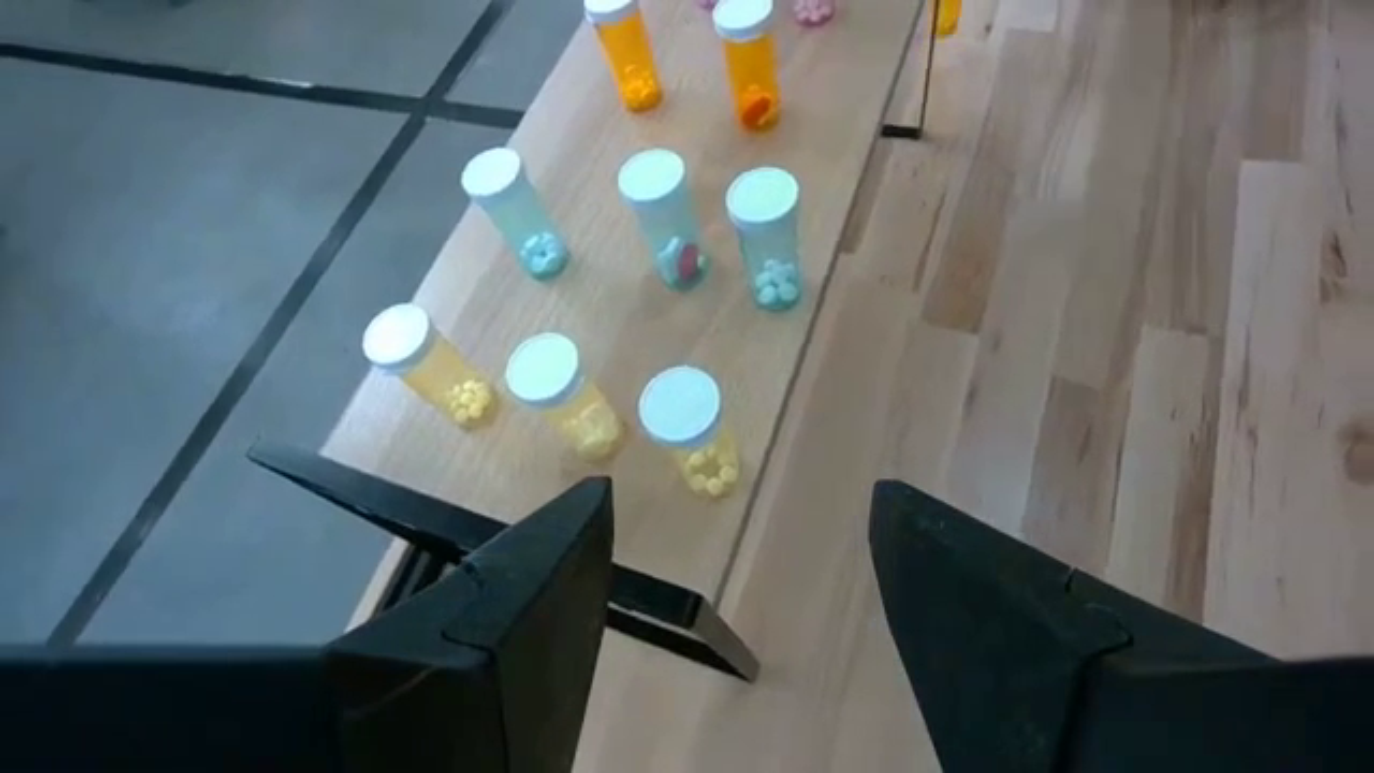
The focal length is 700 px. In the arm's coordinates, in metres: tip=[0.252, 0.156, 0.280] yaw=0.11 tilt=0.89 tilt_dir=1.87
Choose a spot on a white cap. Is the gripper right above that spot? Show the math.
White cap: pixel (679, 398)
Spot straight below the gripper: (838, 703)
Error right in the picture: about -0.034 m
Error up in the picture: about 0.070 m
Picture right, in the arm's axes = (cos(yaw), sin(yaw)) = (cos(0.11), sin(0.11)) = (0.994, 0.110)
Picture up, in the arm's axes = (-sin(yaw), cos(yaw)) = (-0.110, 0.994)
Move = error right * picture right + error up * picture up = -0.034 * (0.994, 0.110) + 0.070 * (-0.110, 0.994) = (-0.041, 0.066) m
Target = tip + move = (0.252, 0.156) + (-0.041, 0.066) = (0.211, 0.222) m
Distance to move = sqrt((-0.041)^2 + 0.066^2) = 0.078 m
Lined up (within 0.02 m)? 0.078 >= 0.02, so no
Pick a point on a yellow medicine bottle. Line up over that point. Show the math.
Yellow medicine bottle: pixel (408, 351)
Spot straight below the gripper: (838, 703)
Error right in the picture: about -0.135 m
Error up in the picture: about 0.100 m
Picture right, in the arm's axes = (cos(yaw), sin(yaw)) = (cos(0.11), sin(0.11)) = (0.994, 0.110)
Picture up, in the arm's axes = (-sin(yaw), cos(yaw)) = (-0.110, 0.994)
Move = error right * picture right + error up * picture up = -0.135 * (0.994, 0.110) + 0.100 * (-0.110, 0.994) = (-0.145, 0.085) m
Target = tip + move = (0.252, 0.156) + (-0.145, 0.085) = (0.107, 0.241) m
Distance to move = sqrt((-0.145)^2 + 0.085^2) = 0.168 m
Lined up already (within 0.02 m)? 0.168 >= 0.02, so no
